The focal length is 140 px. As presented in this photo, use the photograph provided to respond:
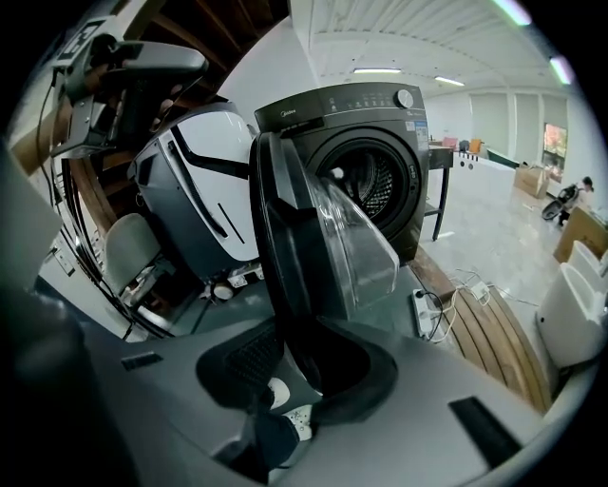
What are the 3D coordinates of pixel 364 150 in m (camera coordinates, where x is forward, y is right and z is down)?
(0.407, 0.209, -0.323)

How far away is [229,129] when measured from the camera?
49.8 centimetres

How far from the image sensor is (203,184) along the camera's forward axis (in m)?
0.52

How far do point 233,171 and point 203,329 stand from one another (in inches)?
37.38

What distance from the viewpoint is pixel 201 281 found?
79.6 centimetres

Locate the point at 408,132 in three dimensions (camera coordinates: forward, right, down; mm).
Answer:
(334, 351, -379)

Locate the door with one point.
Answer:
(282, 256)

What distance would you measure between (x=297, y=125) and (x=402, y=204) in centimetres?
49.0

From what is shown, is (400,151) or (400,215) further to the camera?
(400,215)

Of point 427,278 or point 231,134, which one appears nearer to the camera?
point 231,134

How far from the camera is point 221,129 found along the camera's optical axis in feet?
1.57

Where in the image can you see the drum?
[371,181]

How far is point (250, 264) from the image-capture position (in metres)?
0.85

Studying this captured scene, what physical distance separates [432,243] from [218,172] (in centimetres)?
171.8

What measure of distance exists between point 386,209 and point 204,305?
1311 mm

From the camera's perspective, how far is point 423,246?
3.619ft

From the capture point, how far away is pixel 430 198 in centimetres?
167.9

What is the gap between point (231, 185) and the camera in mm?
571

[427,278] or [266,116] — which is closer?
[266,116]
